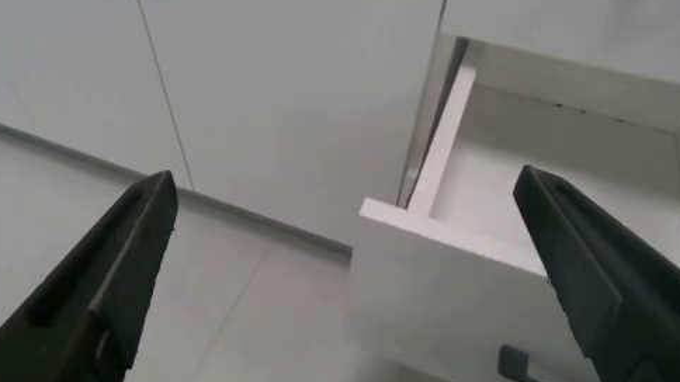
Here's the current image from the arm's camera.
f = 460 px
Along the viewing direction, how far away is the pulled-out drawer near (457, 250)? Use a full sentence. The pulled-out drawer near (457, 250) sits 0.318 metres from the camera.
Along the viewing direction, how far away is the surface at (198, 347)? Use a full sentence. The surface at (198, 347) sits 0.790 metres from the camera.
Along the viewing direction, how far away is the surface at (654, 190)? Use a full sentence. The surface at (654, 190) sits 0.593 metres from the camera.
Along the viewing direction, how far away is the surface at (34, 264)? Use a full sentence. The surface at (34, 264) sits 0.861 metres from the camera.
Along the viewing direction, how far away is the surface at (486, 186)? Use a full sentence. The surface at (486, 186) sits 0.584 metres from the camera.
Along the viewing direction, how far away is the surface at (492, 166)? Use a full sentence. The surface at (492, 166) sits 0.607 metres from the camera.
